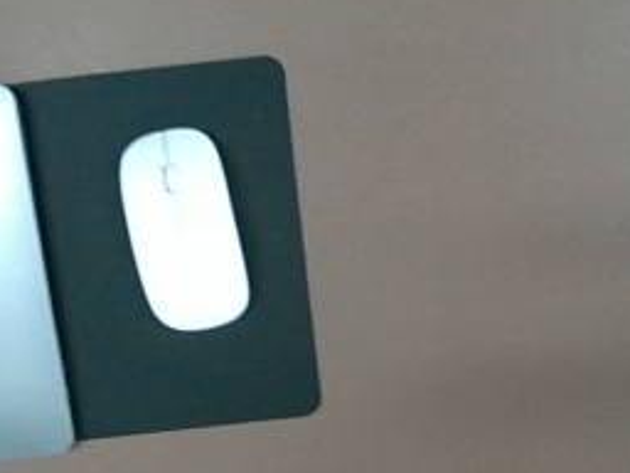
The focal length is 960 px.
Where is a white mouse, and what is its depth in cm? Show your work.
Location: (185, 245)
Endpoints: (160, 130), (204, 328)
Apparent span = √((204 - 160)² + (328 - 130)²) = 203 px
Real span ≈ 11.3 cm
Distance from the camera = focal length · real span / apparent span = 960 · 11.3 / 203 = 53.4 cm
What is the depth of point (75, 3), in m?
0.527
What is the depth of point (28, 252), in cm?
53.7
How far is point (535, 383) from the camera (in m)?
0.569
